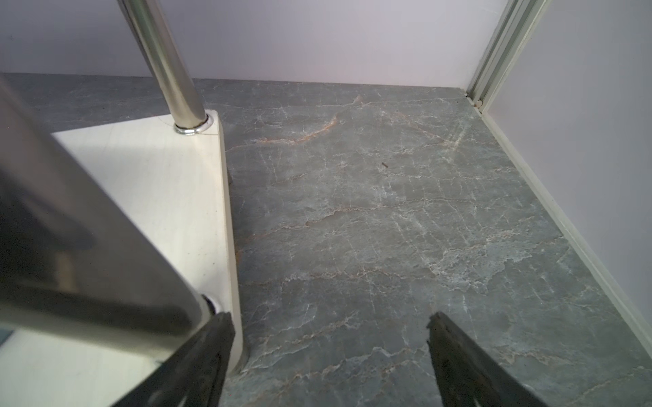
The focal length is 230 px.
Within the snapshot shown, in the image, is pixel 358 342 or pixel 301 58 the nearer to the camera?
pixel 358 342

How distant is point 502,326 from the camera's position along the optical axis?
0.564 ft

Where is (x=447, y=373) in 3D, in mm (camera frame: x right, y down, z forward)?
(43, 59, 81)

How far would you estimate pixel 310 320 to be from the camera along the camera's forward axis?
169mm

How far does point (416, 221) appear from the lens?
0.746ft

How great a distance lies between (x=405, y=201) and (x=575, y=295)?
0.498 feet

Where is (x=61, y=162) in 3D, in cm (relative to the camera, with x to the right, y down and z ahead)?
(-5.3, -0.6, 4.5)

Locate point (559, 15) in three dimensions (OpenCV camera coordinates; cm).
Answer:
(28.9, -21.3, 28.4)

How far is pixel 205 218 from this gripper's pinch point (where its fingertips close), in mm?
97

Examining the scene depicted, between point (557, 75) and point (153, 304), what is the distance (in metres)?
0.437

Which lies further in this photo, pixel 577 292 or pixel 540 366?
pixel 577 292

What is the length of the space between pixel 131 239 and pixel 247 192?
182 millimetres

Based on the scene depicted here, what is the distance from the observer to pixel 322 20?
1.132 ft

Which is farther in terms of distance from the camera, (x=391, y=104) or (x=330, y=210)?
(x=391, y=104)

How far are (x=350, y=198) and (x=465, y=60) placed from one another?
13.51 inches

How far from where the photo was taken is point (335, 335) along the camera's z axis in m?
0.164

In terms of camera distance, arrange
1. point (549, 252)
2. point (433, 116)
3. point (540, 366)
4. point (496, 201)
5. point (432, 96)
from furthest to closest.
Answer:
point (432, 96) → point (433, 116) → point (496, 201) → point (549, 252) → point (540, 366)

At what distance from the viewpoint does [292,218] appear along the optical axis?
22.3 cm

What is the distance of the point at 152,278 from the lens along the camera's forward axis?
69 mm

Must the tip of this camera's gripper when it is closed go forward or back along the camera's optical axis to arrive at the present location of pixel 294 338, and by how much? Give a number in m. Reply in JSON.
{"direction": "forward", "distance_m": 0.066}

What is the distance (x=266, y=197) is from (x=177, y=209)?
0.321 feet

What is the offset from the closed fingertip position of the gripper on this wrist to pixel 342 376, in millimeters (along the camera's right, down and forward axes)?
(9, 59, 54)

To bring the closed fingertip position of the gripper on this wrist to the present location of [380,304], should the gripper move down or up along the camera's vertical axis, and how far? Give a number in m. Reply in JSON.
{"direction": "down", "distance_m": 0.027}

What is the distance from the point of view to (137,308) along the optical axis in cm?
6.6

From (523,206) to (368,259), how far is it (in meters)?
0.184

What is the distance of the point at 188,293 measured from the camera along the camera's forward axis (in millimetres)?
88

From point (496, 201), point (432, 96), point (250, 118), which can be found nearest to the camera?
point (496, 201)
